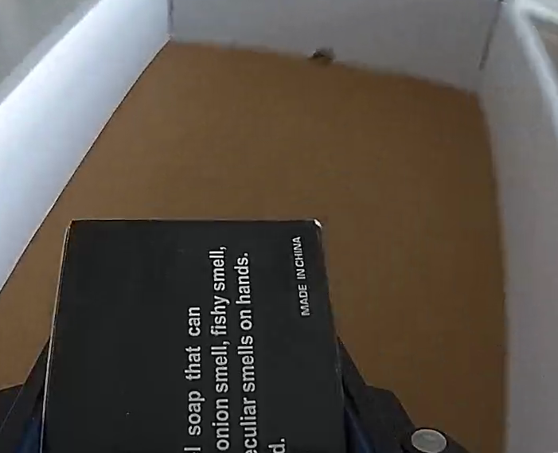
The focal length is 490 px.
In camera coordinates, the surface at x=524, y=152 has a depth of 31 cm.
distance from the surface at x=119, y=287 to the surface at x=389, y=107 is roughly 34 cm
The depth at the surface at x=187, y=74 is 41 cm.
The surface at x=389, y=107 has a depth from the camera of 40 cm.
Going straight from the surface at x=524, y=152 to the surface at x=21, y=349 covers 35 cm.
The estimated depth of the surface at x=119, y=287 from the camera is 10 cm.
